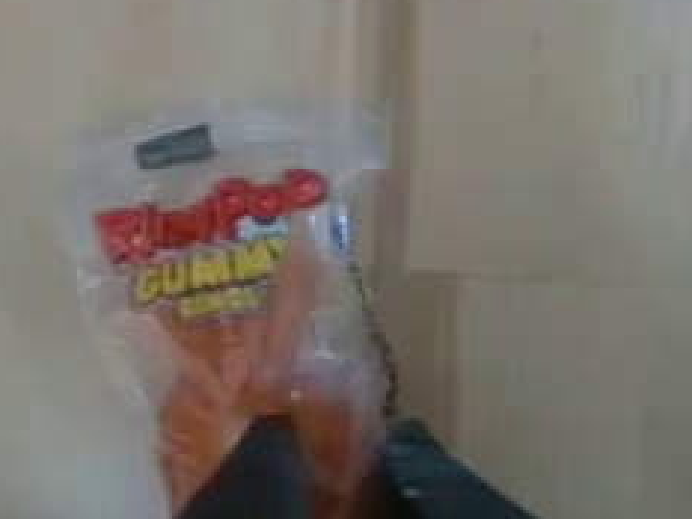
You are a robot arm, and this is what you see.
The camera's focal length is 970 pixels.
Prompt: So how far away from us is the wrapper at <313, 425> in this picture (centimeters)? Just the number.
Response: 9.0

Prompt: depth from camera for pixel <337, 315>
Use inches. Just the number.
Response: 3.6

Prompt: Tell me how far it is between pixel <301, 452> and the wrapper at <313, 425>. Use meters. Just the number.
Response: 0.003

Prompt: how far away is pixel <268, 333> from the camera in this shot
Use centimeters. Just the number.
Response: 9.2

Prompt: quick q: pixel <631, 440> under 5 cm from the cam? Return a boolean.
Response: false

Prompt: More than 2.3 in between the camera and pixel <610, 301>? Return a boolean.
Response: true

